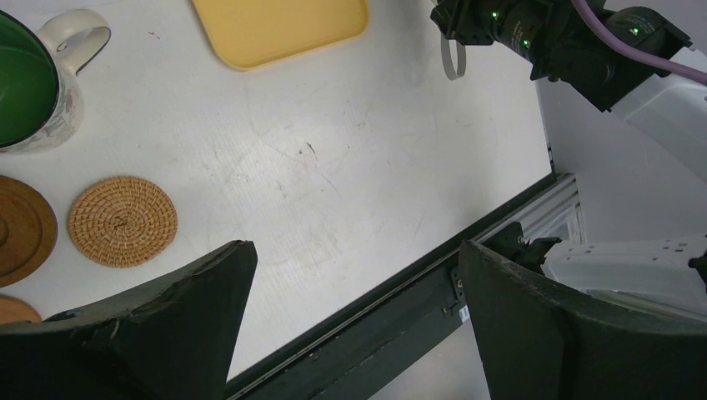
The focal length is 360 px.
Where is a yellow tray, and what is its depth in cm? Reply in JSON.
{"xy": [261, 31], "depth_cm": 43.6}
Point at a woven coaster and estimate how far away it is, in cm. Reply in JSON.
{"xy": [123, 214], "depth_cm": 38.3}
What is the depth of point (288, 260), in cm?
48.5
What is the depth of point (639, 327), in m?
0.06
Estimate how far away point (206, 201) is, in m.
0.43
